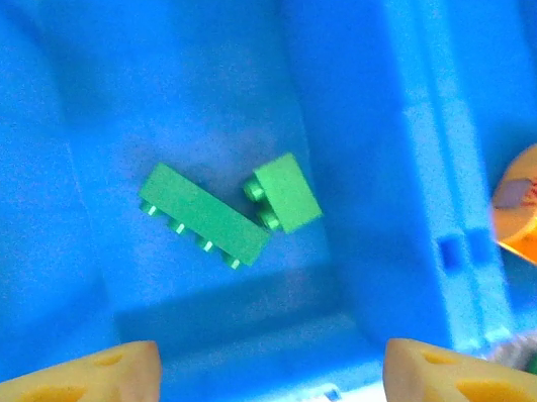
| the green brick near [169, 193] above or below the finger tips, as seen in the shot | above |
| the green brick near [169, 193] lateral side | left |
